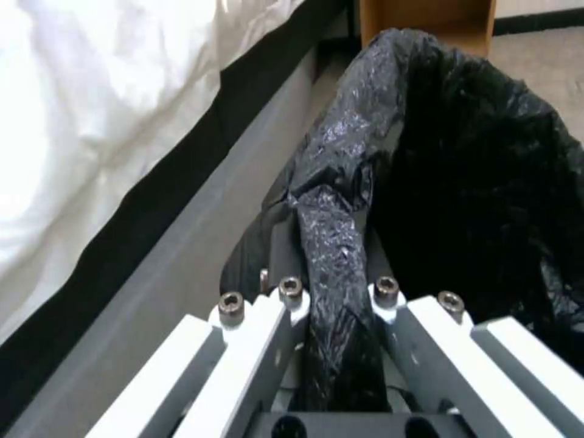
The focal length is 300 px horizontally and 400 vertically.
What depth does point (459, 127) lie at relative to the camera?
17.6cm

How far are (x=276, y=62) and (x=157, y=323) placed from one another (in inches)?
19.86

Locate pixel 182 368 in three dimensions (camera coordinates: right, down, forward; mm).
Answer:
(-26, 27, 70)

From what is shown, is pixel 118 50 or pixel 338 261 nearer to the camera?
pixel 338 261

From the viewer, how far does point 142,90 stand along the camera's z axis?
1.161 feet

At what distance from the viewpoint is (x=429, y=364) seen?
73 millimetres

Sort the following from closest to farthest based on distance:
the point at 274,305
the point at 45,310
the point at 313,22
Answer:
the point at 274,305 → the point at 45,310 → the point at 313,22

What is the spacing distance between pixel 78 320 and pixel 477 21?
4.125 feet

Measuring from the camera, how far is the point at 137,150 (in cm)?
37.3

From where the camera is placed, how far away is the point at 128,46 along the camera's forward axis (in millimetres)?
334

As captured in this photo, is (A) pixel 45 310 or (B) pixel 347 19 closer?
(A) pixel 45 310

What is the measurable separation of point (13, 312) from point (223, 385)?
1.057 feet

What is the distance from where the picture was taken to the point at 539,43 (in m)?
1.018

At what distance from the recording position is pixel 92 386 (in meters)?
0.369

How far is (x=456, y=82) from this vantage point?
6.35 inches

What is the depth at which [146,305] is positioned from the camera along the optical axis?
421mm

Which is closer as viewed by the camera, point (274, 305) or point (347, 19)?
point (274, 305)

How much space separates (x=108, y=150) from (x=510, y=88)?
0.376m

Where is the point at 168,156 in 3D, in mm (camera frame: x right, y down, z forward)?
(-187, -70, 443)

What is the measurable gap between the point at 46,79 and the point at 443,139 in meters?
0.342

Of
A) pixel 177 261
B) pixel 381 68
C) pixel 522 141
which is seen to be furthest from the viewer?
pixel 177 261

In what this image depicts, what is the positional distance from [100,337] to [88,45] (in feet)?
0.861

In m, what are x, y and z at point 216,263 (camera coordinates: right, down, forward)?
(-0.139, 0.064, 0.544)
